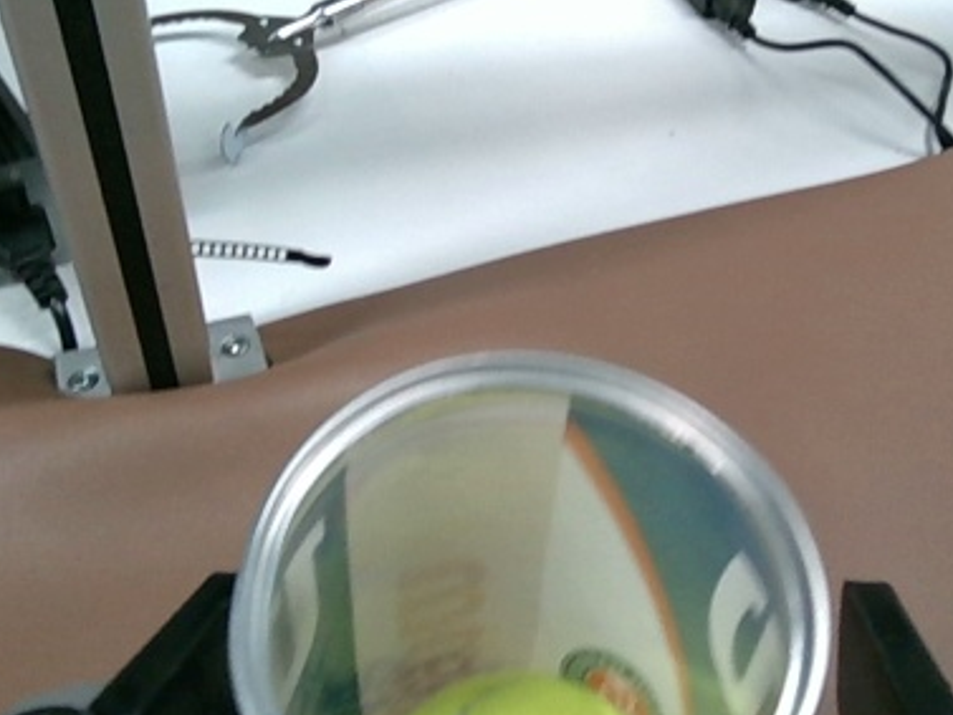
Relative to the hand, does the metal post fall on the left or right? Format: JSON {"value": "left"}
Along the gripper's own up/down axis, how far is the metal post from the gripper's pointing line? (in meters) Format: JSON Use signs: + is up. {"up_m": 0.12}
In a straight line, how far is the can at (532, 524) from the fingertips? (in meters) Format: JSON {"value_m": 0.02}
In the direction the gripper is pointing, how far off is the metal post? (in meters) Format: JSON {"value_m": 0.13}
